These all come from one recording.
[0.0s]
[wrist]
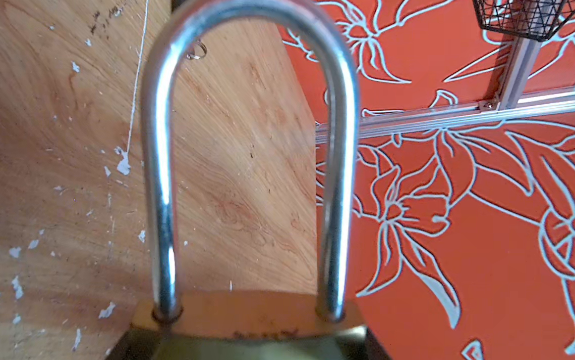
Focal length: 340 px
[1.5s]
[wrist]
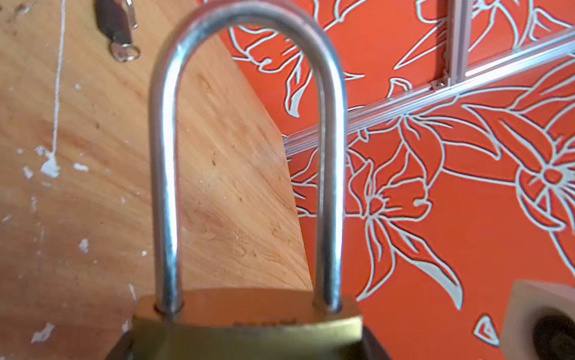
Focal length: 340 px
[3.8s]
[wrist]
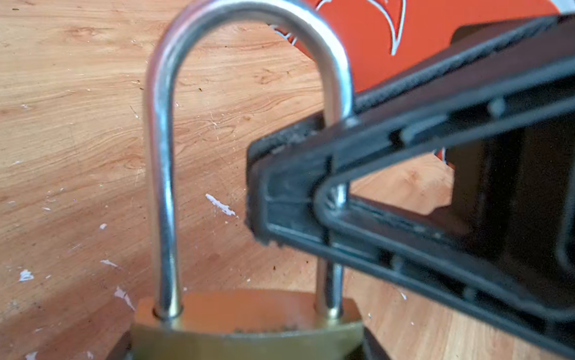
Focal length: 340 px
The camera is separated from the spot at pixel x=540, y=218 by 8.0cm.
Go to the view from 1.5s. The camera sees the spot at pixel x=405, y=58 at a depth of 71.6cm.
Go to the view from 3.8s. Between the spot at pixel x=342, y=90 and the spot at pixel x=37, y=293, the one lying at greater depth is the spot at pixel x=37, y=293.
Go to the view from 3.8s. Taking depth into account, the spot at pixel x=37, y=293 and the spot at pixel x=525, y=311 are 20.9cm apart.
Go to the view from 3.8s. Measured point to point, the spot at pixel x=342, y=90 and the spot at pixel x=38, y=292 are 19.4cm apart.
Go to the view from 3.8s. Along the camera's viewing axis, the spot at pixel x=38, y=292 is 17.3cm out.
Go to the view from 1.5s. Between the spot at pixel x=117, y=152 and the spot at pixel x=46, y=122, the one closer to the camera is the spot at pixel x=46, y=122.
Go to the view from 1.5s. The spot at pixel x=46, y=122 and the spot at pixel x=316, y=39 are 17.1cm apart.
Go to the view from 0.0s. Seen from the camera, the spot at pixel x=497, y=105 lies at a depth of 75.1cm.
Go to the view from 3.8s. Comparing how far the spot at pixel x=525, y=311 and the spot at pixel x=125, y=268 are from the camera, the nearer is the spot at pixel x=525, y=311.
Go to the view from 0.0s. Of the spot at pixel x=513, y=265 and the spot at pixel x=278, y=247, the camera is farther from the spot at pixel x=513, y=265.
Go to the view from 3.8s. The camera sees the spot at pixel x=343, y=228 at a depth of 7.3cm.
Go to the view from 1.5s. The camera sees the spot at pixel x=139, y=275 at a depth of 21.3cm.
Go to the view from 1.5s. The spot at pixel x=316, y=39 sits 7.3cm from the camera.
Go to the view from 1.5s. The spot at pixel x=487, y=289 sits 63.8cm from the camera.
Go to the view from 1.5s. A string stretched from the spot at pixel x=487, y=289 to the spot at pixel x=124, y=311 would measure 62.3cm.
